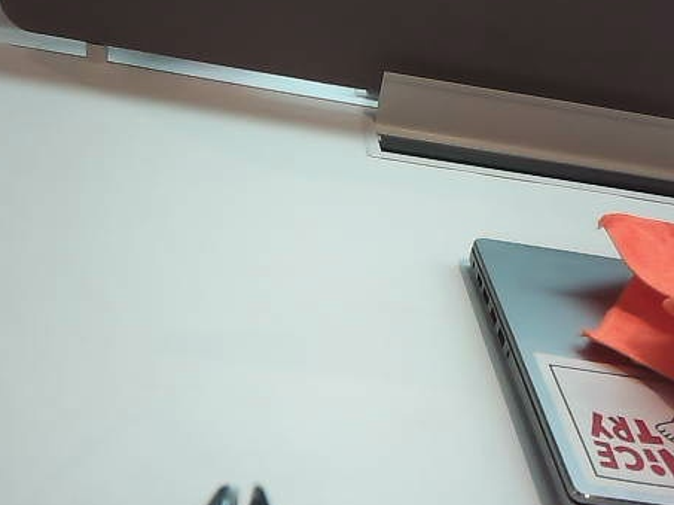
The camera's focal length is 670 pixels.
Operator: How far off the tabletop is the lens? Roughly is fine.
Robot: It's 9 in up.
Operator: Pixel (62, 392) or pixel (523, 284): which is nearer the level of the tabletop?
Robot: Pixel (62, 392) is lower.
